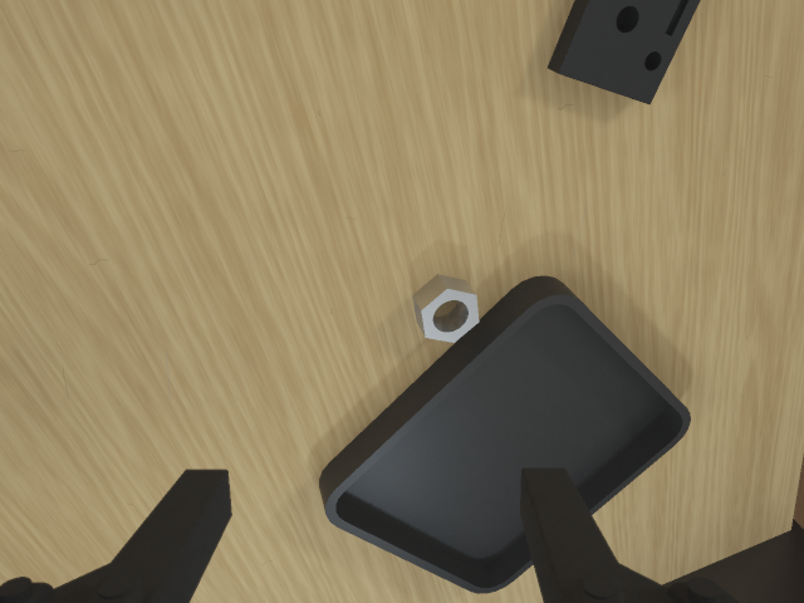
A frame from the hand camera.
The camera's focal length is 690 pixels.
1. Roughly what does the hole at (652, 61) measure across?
approximately 1 centimetre
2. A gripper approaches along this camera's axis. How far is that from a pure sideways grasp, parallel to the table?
approximately 55 deg
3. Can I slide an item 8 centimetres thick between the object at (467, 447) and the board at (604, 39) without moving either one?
yes
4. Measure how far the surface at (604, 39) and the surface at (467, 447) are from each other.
approximately 32 centimetres
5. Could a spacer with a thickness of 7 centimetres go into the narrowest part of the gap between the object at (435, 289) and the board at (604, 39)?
yes
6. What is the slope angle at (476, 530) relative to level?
approximately 0 deg
